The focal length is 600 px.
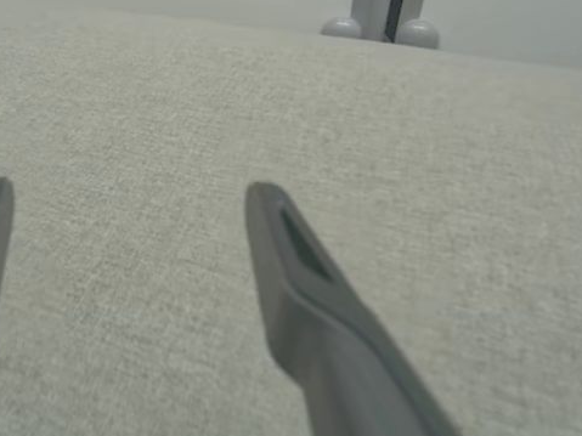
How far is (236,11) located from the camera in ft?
2.057

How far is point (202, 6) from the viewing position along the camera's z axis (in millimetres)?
630

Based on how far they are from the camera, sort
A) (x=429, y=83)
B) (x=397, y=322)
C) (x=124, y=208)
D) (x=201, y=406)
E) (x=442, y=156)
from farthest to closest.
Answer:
(x=429, y=83), (x=442, y=156), (x=124, y=208), (x=397, y=322), (x=201, y=406)

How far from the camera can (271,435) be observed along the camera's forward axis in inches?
5.90

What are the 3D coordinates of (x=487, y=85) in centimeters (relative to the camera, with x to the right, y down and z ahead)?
(9.0, -6.3, 30.4)

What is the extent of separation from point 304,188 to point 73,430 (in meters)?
0.116

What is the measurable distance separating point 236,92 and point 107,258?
119 mm

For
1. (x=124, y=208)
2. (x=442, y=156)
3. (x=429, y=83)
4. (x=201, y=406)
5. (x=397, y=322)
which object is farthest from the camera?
(x=429, y=83)

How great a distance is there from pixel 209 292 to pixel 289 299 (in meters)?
0.093

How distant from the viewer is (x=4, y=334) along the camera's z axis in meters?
0.159

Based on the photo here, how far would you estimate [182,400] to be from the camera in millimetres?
153

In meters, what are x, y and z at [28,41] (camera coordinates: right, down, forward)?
(-0.147, -0.100, 0.312)

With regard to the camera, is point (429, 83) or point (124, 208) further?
point (429, 83)

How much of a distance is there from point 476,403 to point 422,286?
3.8cm

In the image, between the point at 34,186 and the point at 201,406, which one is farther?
the point at 34,186

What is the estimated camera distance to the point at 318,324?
0.085m

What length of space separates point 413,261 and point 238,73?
0.138m

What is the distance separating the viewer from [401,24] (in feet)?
2.037

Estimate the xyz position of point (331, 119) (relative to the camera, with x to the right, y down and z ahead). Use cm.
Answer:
(1.6, -4.2, 26.1)

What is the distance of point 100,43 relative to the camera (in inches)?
12.33

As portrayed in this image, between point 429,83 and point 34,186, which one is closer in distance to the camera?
point 34,186

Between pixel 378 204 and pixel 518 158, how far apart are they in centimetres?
6.5

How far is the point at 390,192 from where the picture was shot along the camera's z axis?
224 millimetres
